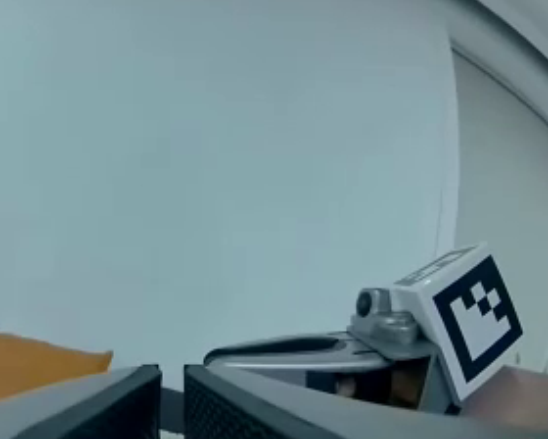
> Can you tell me which is farther away, point (x=173, y=79) or point (x=34, y=347)? Answer in a sentence.
Point (x=173, y=79), it's more distant.
> From the camera, how far is point (x=91, y=367)? Tell me briefly.
Around 58.4 cm.
> depth from camera for point (x=36, y=243)
Tell me briefly.
About 67.9 cm from the camera.
